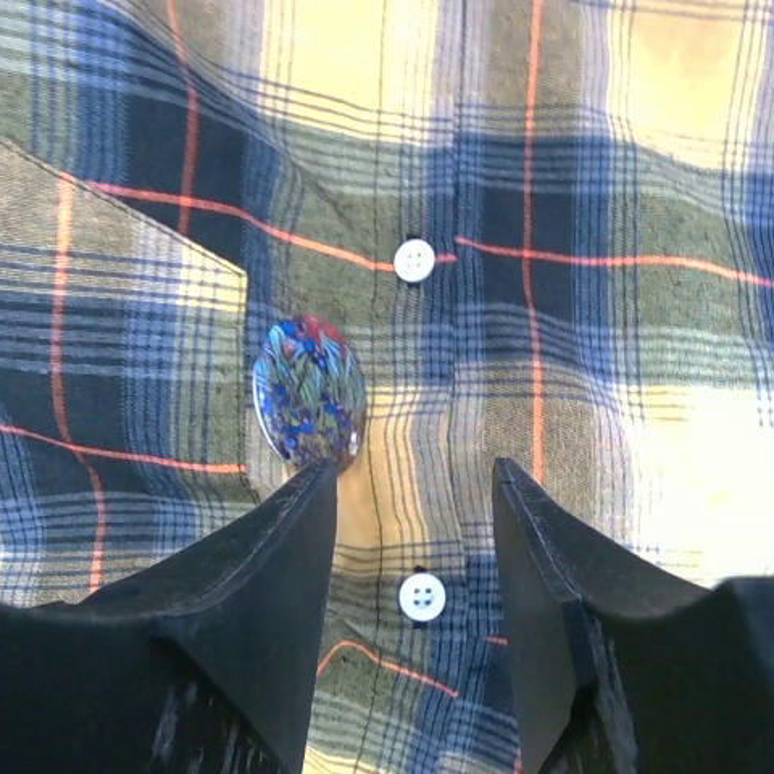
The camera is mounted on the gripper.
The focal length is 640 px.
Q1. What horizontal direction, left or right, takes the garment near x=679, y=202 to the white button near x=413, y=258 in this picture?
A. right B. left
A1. B

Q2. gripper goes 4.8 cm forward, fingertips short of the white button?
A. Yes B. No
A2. A

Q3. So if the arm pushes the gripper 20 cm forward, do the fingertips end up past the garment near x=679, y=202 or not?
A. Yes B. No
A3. A

